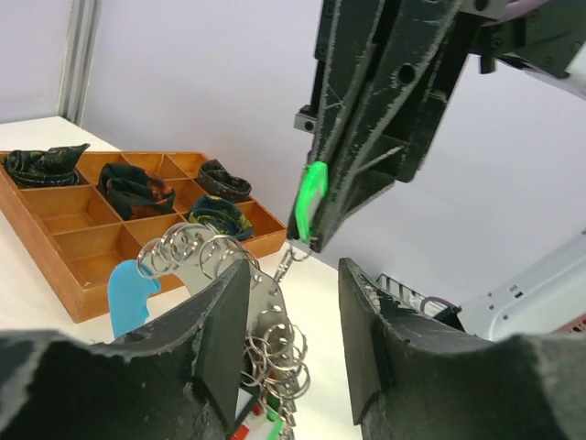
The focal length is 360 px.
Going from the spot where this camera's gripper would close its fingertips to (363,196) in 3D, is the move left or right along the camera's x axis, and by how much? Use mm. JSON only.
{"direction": "right", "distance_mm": 35}

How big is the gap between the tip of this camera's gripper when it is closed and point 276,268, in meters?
0.454

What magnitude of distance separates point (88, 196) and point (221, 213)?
181 mm

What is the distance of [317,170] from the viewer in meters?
0.119

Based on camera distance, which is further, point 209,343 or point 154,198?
point 154,198

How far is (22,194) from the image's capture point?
1.343 feet

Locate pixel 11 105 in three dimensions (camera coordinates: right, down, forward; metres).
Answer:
(-0.500, -0.197, 0.615)

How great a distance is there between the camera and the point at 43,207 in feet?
1.446

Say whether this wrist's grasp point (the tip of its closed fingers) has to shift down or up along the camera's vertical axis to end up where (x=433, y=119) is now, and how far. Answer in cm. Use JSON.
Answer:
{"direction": "up", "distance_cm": 6.9}

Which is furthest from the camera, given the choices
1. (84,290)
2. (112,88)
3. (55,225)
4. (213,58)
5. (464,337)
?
(112,88)

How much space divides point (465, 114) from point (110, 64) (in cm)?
66.5

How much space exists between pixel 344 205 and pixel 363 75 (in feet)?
0.183

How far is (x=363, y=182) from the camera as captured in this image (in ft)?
0.608

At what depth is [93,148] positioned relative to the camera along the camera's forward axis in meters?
0.649

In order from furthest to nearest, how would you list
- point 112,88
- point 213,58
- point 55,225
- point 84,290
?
1. point 112,88
2. point 213,58
3. point 55,225
4. point 84,290

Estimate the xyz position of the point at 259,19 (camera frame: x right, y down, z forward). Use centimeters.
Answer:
(-6.6, -33.8, 60.1)

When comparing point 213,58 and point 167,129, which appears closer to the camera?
point 213,58

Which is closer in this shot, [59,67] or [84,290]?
[84,290]

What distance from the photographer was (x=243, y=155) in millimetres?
700

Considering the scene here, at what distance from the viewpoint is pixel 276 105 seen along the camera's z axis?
2.130 feet

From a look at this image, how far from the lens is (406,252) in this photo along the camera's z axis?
0.704 m

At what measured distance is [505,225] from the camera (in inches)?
25.20

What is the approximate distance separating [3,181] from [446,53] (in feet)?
1.613

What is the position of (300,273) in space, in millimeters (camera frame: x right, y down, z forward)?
(4, 93, 616)

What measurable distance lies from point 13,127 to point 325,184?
0.679m

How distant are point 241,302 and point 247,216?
52.6cm

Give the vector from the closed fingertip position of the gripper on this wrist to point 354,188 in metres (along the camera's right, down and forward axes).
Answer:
(0.030, -0.035, 0.029)
